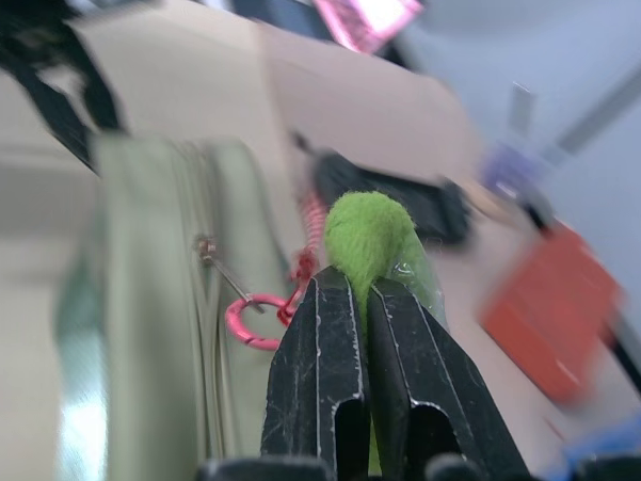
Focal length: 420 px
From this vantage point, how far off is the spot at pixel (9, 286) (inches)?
10.7 inches
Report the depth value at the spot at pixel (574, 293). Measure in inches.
20.1 inches
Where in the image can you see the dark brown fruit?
no dark brown fruit visible
